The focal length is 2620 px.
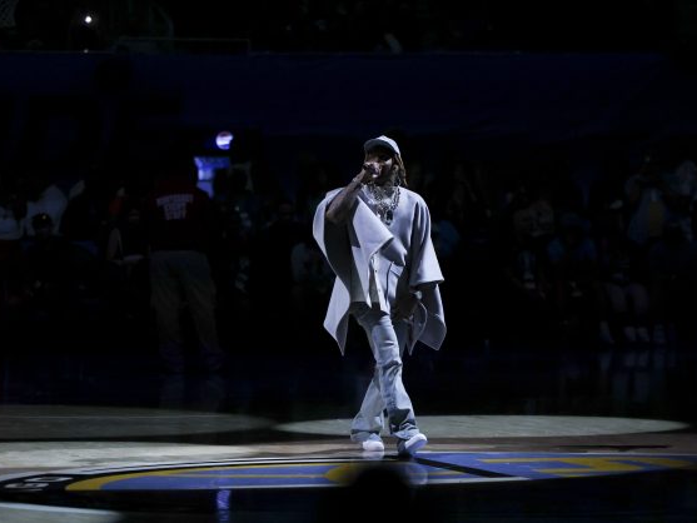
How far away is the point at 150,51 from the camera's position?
34.8 metres

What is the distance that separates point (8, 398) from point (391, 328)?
7433 millimetres

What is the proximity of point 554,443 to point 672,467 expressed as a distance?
250cm

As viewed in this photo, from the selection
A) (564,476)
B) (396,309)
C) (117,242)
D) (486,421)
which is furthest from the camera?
(117,242)

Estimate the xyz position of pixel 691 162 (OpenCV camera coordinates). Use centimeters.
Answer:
(459, -133, 3506)

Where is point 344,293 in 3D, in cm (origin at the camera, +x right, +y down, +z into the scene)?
(-2, 18, 1502)

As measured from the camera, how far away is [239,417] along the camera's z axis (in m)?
19.1

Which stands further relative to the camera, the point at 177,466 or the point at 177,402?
the point at 177,402

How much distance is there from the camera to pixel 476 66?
111 feet

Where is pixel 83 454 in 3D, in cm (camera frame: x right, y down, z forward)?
(-152, 111, 1500)

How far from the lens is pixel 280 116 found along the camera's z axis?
33.5 metres

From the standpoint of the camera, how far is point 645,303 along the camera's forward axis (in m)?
32.5

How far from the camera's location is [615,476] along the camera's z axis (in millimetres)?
12895

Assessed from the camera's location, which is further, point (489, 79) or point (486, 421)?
point (489, 79)

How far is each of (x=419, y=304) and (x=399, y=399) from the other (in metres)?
1.00

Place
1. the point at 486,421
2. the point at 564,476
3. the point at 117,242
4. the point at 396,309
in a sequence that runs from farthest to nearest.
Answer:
the point at 117,242, the point at 486,421, the point at 396,309, the point at 564,476

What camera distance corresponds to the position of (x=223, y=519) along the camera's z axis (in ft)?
34.4

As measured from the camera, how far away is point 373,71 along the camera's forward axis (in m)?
33.9

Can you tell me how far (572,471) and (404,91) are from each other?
20.6 metres

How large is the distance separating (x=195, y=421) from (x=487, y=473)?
580cm

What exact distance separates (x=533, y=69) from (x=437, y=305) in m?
18.5

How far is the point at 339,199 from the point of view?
579 inches

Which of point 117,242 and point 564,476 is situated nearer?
point 564,476
